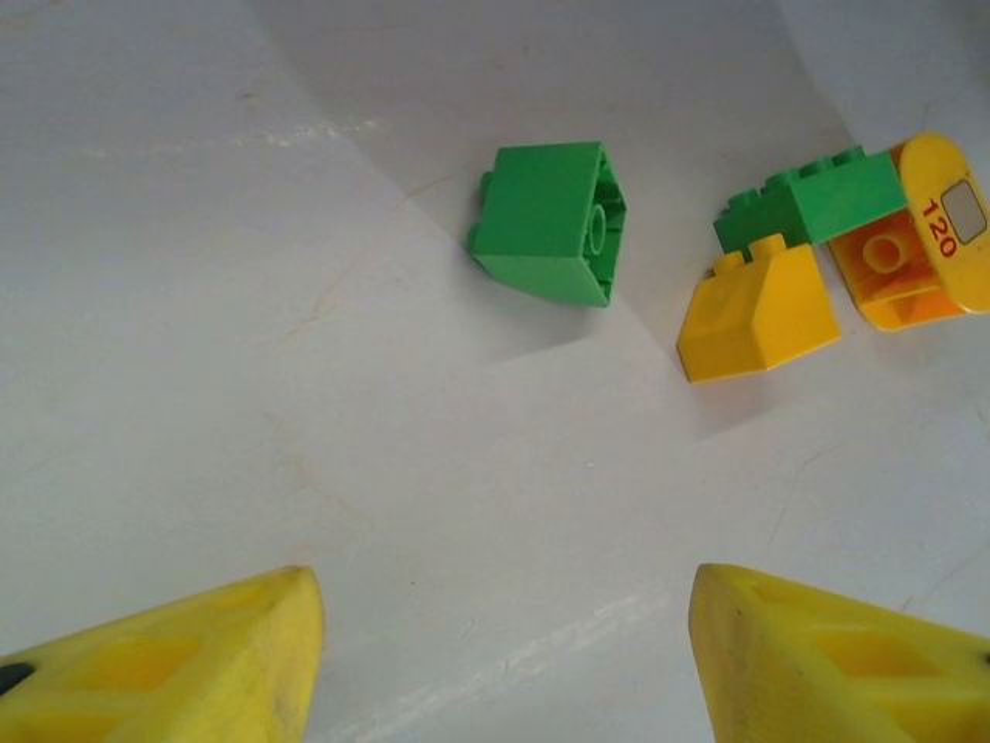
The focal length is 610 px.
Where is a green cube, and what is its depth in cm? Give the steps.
Pixel: (545, 222)
Edge pixels: (534, 294), (562, 145)
Size in pixels = sqrt((562 - 534)^2 + (294 - 145)^2) = 152 px
Actual size: about 3.9 cm
Distance = focal length * actual size / size in pixels = 610 * 3.9 / 152 = 15.7 cm
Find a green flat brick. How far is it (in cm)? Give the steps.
Pixel: (814, 194)
Edge pixels: (720, 238), (897, 173)
Size in pixels = sqrt((897 - 720)^2 + (238 - 173)^2) = 189 px
Actual size: about 5.7 cm
Distance = focal length * actual size / size in pixels = 610 * 5.7 / 189 = 18.4 cm
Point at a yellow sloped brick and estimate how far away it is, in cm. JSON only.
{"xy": [758, 319], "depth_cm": 16.1}
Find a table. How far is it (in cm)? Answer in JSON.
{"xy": [234, 310], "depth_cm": 14.1}
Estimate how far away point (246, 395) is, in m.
0.140
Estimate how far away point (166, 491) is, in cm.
13.1
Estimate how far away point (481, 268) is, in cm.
16.6
